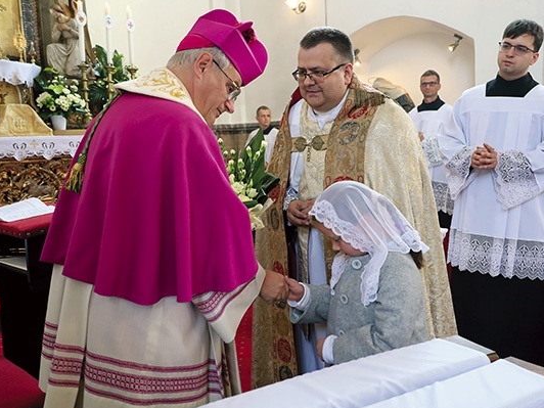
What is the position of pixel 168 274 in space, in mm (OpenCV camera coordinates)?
(-302, 205, 1575)

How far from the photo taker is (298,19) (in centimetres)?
910

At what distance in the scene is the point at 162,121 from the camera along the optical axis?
1554 millimetres

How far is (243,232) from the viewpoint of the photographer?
1609 mm

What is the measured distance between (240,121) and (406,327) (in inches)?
343

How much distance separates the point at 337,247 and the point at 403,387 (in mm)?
838

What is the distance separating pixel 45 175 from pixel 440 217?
4.18 metres

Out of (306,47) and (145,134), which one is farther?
(306,47)

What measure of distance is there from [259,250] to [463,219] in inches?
60.4

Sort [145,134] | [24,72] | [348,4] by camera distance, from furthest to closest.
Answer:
[348,4] > [24,72] > [145,134]

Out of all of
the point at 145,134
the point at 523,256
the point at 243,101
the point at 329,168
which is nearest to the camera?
the point at 145,134

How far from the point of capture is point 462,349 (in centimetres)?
137

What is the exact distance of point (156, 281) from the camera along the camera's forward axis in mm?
1544

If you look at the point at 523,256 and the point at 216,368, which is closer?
the point at 216,368

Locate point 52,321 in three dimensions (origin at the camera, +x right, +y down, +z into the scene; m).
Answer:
(-0.73, 0.39, 1.83)

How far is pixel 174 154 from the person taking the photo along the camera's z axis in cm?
153

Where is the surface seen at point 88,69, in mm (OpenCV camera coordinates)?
(-2216, -1632, 6549)

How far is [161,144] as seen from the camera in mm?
1532

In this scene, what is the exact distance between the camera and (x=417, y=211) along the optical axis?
8.17 ft

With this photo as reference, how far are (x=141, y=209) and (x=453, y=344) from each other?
0.93 m

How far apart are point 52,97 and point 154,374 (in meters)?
5.15

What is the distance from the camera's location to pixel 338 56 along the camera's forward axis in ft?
8.11

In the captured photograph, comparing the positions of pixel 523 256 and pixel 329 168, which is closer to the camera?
pixel 329 168
